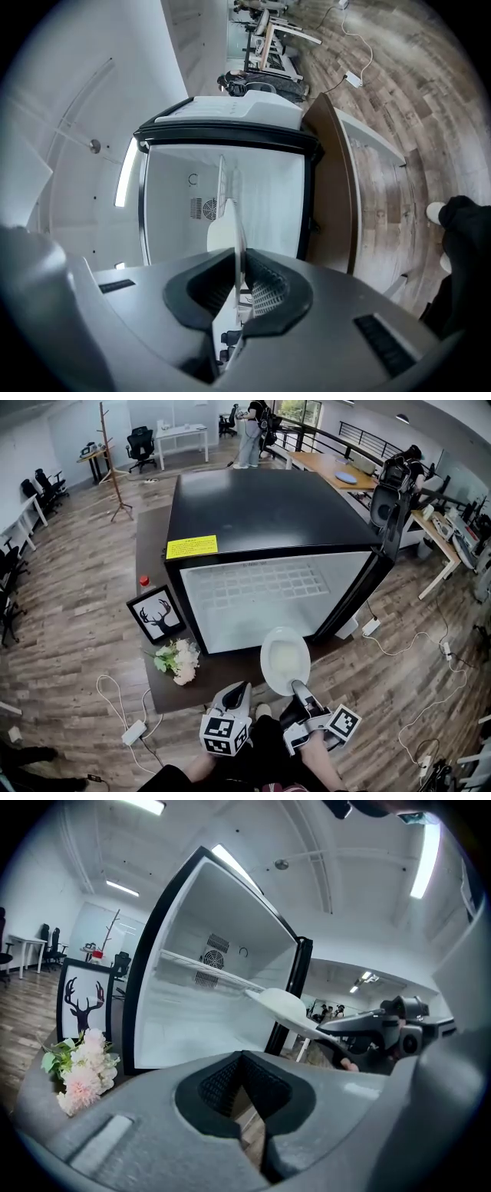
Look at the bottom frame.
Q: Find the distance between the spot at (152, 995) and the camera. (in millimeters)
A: Approx. 308 millimeters
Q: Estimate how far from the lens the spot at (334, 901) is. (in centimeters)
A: Approx. 173.3 centimeters
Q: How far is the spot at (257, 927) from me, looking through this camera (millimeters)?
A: Approx. 345 millimeters
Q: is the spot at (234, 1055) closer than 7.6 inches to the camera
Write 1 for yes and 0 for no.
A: 1
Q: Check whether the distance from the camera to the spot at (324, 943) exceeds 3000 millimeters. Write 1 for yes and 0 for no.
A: 0
